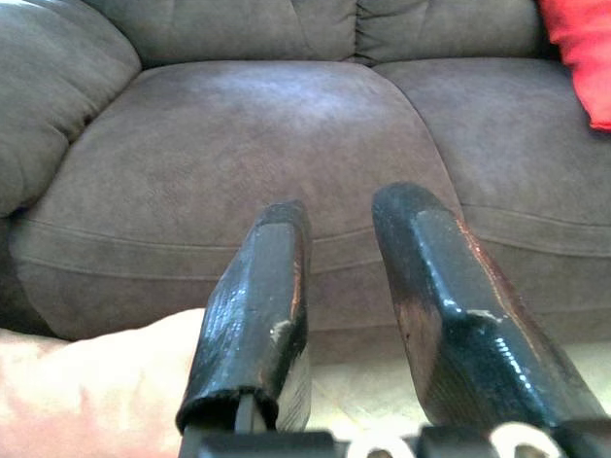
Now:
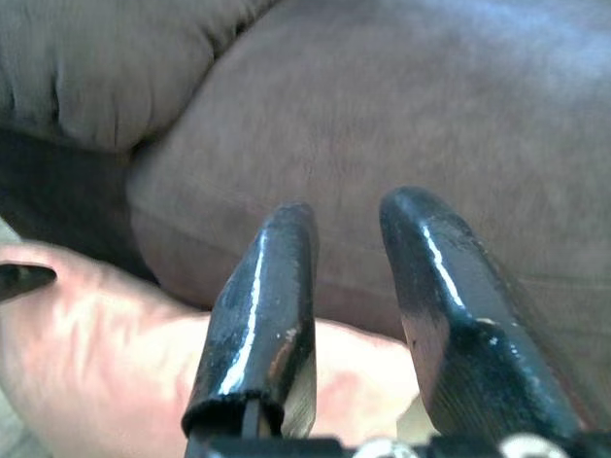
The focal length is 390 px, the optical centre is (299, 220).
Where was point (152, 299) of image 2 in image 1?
[48, 342]
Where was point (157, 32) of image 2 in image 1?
[20, 131]
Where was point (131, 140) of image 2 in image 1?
[11, 208]
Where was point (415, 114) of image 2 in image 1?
[217, 157]
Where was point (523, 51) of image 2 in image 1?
[282, 109]
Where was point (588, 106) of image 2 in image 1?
[319, 135]
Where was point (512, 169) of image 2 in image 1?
[280, 178]
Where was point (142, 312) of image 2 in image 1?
[40, 350]
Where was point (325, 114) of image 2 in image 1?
[157, 167]
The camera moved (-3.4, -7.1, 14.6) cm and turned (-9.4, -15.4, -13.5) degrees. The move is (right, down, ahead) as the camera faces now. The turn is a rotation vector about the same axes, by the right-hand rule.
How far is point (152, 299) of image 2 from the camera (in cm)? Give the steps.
Same point in image 1: (48, 342)
Lens distortion: small
Corrected for the turn = (48, 342) rotated by (9.4, 15.4, 13.5) degrees = (170, 223)
Parallax in y = 223 − 299 = -76 px
Pixels from centre = 223 − 220 = 3 px
Depth = (focal length × move down − pixels from centre × move ahead) ÷ parallax = (390 × (-7.1) − 3 × 14.6) ÷ (-76) = (-2769 − 43.8) ÷ (-76) = -2812.8 ÷ (-76) = 37.0 cm
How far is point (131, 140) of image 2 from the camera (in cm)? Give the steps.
Same point in image 1: (11, 208)
Lens distortion: small
Corrected for the turn = (11, 208) rotated by (9.4, 15.4, 13.5) degrees = (159, 101)
Parallax in y = 101 − 140 = -39 px
Pixels from centre = 101 − 220 = -119 px
Depth = (focal length × move down − pixels from centre × move ahead) ÷ parallax = (390 × (-7.1) − (-119) × 14.6) ÷ (-39) = (-2769 − (-1737.4)) ÷ (-39) = -1031.6 ÷ (-39) = 26.5 cm
